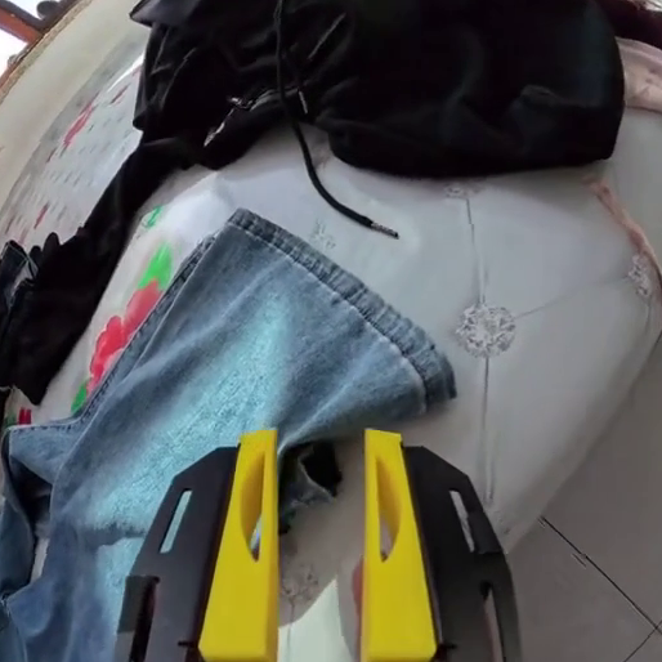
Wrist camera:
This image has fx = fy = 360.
nearer the camera? pixel (130, 299) or pixel (594, 222) -> Pixel (594, 222).
Judging from the image, how far is pixel (130, 299) from pixel (577, 307)? -> 46.7 cm.
Work out how far pixel (134, 184) is from the camera's viewpoint. -> 50.3 cm.
What depth does the camera see pixel (515, 417) at? -> 19.8 cm.
